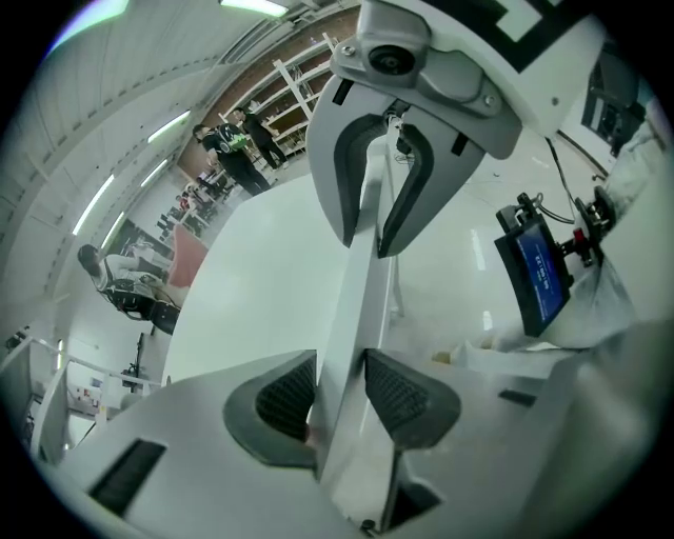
Operator: Tell me the distance from the viewpoint to the point at (265, 250). Report lengths in millimeters.
Robot: 343 millimetres
Operator: What's the camera depth reading for the point at (337, 172)? Report lengths in millimeters.
Robot: 85 millimetres
Operator: Q: distance between the point at (265, 250) and the point at (195, 223)? Report lengths in millimeters.
Robot: 5261 millimetres
Operator: Let me know the depth of the point at (383, 368). Report lengths in millimeters.
Robot: 84 millimetres
Operator: How much distance separates the camera from the point at (195, 223)? Report lengths in millimeters.
Robot: 3538 millimetres
Operator: How far is the point at (322, 154) from where the picture was taken? Report lengths in millimeters.
Robot: 79 millimetres
